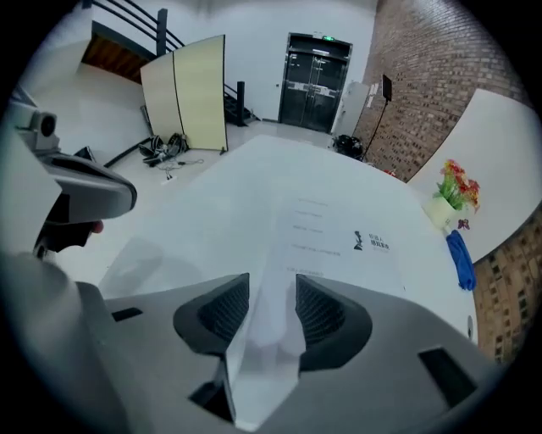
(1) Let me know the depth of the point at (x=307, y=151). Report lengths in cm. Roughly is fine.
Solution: Estimated at 36 centimetres.
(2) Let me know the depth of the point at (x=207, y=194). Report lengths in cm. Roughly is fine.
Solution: Estimated at 20 centimetres.
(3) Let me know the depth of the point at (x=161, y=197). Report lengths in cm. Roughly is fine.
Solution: Estimated at 123 centimetres.
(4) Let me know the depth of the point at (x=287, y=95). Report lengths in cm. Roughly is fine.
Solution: Estimated at 340 centimetres.
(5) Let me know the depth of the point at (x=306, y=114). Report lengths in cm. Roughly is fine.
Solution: Estimated at 374 centimetres.
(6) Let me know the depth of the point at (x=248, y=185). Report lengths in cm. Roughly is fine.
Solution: Estimated at 22 centimetres.
